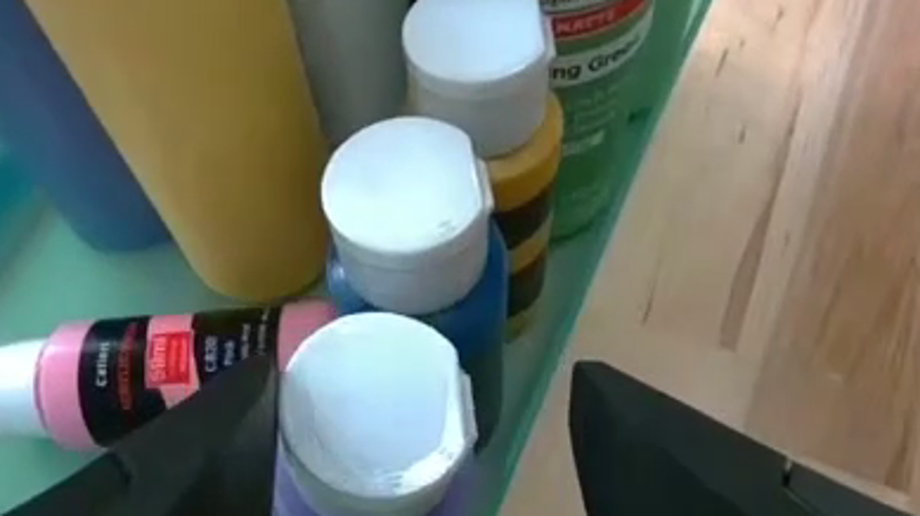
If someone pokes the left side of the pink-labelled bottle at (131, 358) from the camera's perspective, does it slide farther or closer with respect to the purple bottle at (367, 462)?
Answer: closer
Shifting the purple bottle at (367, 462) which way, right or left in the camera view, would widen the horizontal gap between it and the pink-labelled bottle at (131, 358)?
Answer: right
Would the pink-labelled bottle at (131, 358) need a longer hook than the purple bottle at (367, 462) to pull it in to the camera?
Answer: yes
